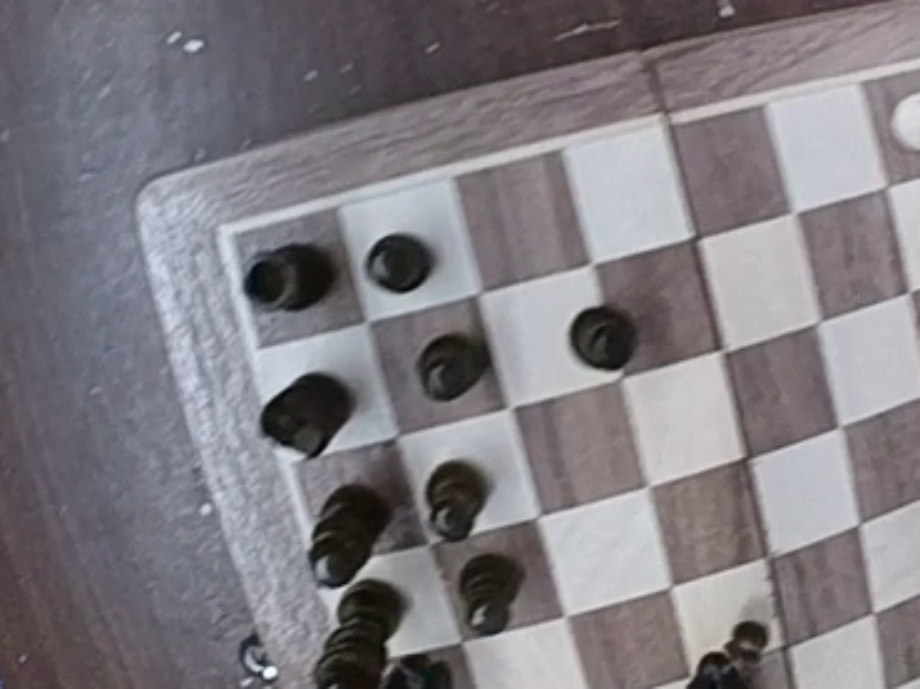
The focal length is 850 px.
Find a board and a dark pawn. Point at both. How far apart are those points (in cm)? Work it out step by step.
Board: pixel (719, 190), depth ≈ 22.0 cm
Dark pawn: pixel (304, 419), depth ≈ 17.6 cm
Offset in the image plane ≈ 11.1 cm
Depth offset = 22.0 − 17.6 = 4.4 cm
Straight-line distance = √(offset in the image plane² + depth offset²) = √(11.1² + 4.4²) = 11.9 cm
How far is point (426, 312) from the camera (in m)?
0.213
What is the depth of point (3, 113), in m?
0.227
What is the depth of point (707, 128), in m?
0.220
